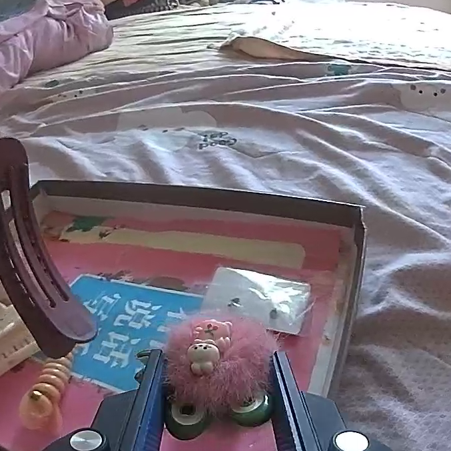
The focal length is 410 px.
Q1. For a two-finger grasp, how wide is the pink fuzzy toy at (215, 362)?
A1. The physical width of the pink fuzzy toy at (215, 362) comes out to 2.9 cm.

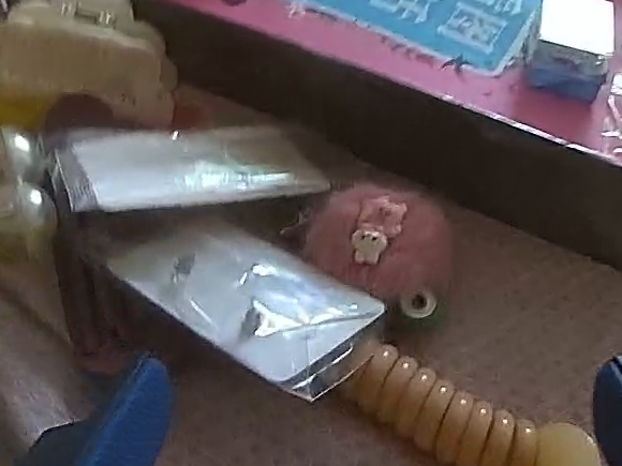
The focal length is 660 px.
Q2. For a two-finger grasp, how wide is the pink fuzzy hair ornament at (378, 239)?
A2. The physical width of the pink fuzzy hair ornament at (378, 239) comes out to 3.9 cm.

